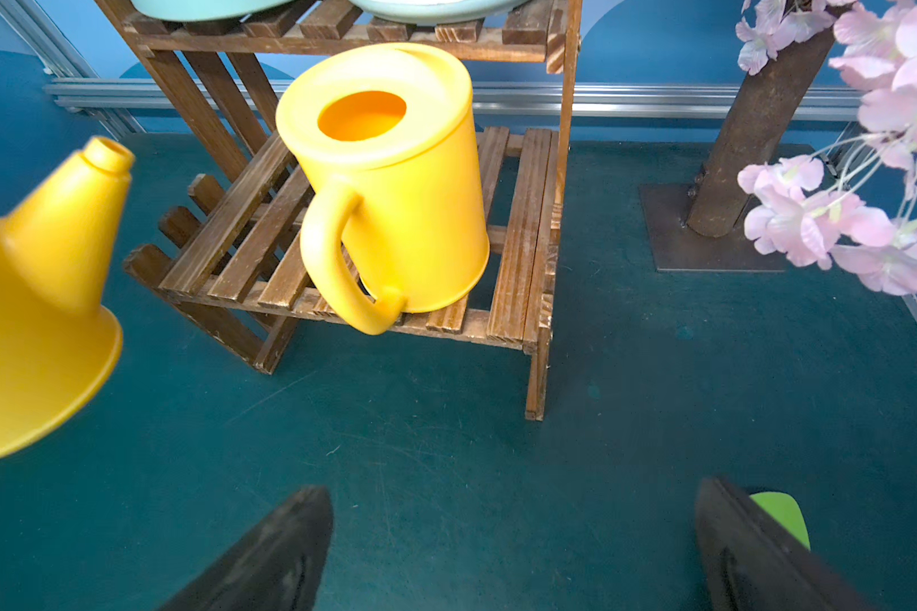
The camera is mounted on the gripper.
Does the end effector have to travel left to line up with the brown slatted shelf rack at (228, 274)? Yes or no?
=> Yes.
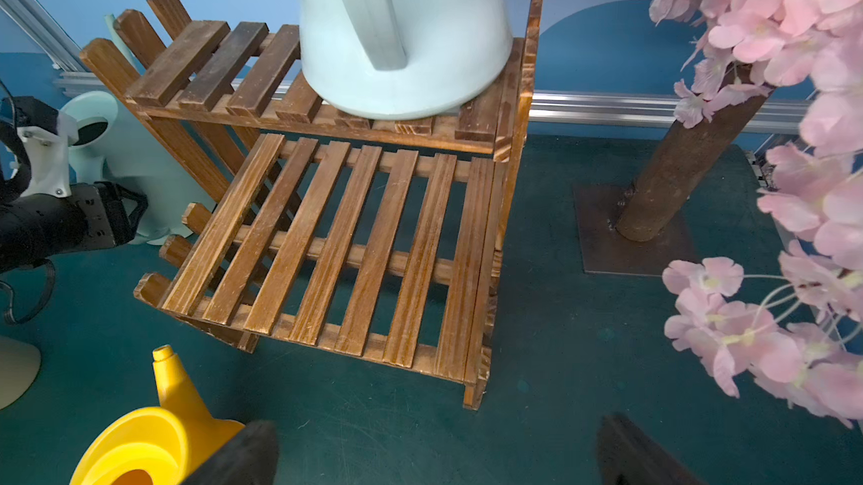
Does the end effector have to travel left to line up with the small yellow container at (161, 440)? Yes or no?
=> Yes.
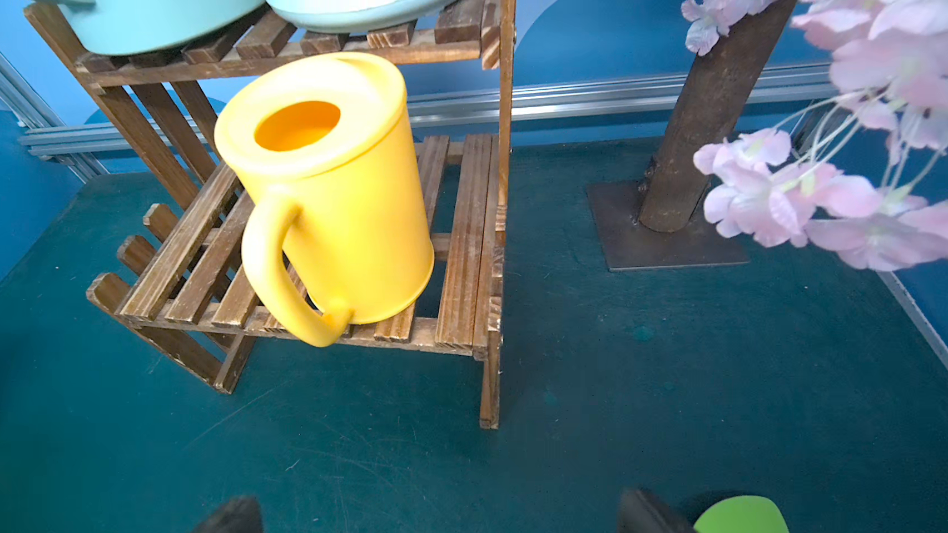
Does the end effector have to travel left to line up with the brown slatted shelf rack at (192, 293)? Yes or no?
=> Yes.
